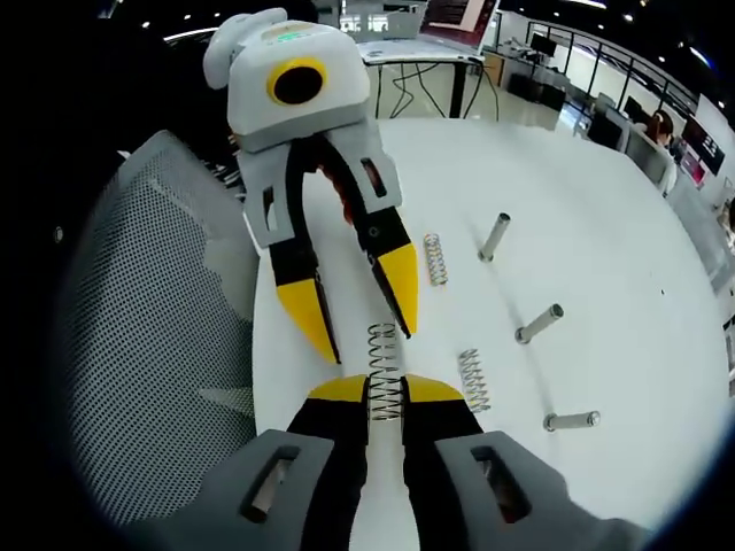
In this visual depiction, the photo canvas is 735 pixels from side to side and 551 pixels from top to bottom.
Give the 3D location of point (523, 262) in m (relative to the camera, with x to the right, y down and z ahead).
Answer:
(0.157, -0.010, 0.228)

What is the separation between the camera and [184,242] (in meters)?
0.172

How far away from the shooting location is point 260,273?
23.3 centimetres

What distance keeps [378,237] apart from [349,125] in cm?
6.9

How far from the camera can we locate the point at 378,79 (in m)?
0.803

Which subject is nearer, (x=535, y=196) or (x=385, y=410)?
(x=385, y=410)

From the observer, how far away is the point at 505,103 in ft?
8.865

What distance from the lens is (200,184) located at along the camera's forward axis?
19.1 centimetres

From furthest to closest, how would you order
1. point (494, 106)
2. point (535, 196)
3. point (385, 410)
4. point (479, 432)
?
point (494, 106)
point (535, 196)
point (385, 410)
point (479, 432)

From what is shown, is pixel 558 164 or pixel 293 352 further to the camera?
pixel 558 164

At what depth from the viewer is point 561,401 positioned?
0.146 m

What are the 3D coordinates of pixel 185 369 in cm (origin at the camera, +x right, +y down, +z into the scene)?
(-15.7, 8.0, 14.1)

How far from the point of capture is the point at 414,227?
25.7 centimetres

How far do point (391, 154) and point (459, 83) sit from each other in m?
0.507

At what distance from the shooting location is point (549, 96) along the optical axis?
8.702ft

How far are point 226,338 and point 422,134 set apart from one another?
428 millimetres

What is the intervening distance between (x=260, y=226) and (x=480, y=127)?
0.497m

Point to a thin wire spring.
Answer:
(385, 370)
